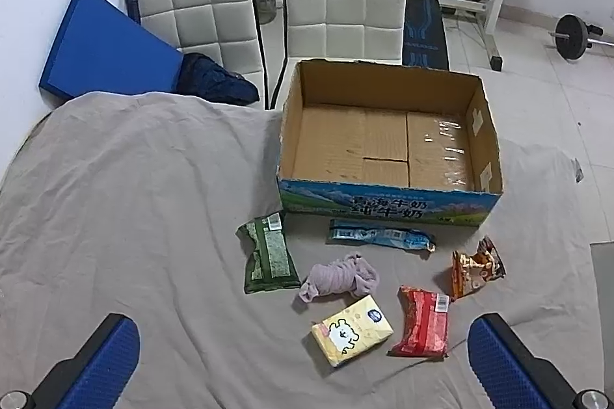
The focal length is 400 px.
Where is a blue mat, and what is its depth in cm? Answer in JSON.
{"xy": [104, 56], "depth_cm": 88.8}
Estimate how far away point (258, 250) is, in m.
0.576
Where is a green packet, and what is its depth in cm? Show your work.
Position in the image: (268, 254)
Opposite edges: (264, 217), (272, 290)
Span in the image = √((272 - 264)² + (290 - 217)²) = 73 px
Physical span ≈ 10.8 cm
Distance from the camera = focal length · physical span / span in the image = 400 · 10.8 / 73 = 59.2 cm
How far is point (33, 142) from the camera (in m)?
0.718
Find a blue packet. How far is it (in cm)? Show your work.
Position in the image: (380, 237)
Opposite edges: (329, 230), (434, 243)
Span in the image = √((434 - 329)² + (243 - 230)²) = 106 px
Physical span ≈ 16.6 cm
Distance from the camera = focal length · physical span / span in the image = 400 · 16.6 / 106 = 62.6 cm
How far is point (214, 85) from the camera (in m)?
1.159
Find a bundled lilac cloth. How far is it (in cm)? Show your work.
Position in the image: (340, 277)
Opposite edges: (304, 281), (377, 273)
Span in the image = √((377 - 304)² + (281 - 273)²) = 73 px
Physical span ≈ 10.4 cm
Distance from the camera = focal length · physical span / span in the image = 400 · 10.4 / 73 = 57.0 cm
